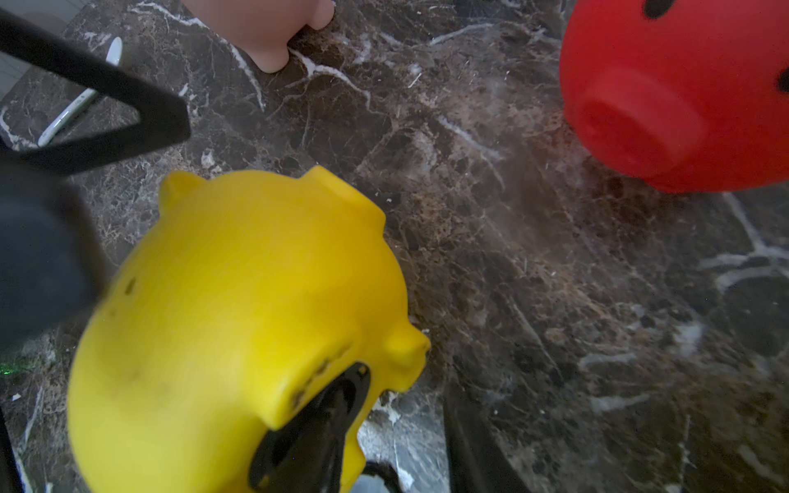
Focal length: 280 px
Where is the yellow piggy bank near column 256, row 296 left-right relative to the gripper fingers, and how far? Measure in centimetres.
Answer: For the yellow piggy bank near column 256, row 296: 3 centimetres to the left.
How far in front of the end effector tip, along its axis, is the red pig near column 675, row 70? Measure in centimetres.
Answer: About 3 centimetres along the axis.
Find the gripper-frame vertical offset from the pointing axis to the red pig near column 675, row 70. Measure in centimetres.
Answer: In the end effector's frame, the vertical correction needed to align with the red pig near column 675, row 70 is 9 centimetres up.
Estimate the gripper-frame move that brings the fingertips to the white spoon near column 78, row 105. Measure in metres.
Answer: Using the gripper's own axes, the move from the fingertips to the white spoon near column 78, row 105 is 0.30 metres to the left, 0.08 metres up and 0.22 metres forward.
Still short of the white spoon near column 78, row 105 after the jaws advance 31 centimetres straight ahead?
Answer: no
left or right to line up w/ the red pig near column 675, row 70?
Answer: Right, as far as I can tell.
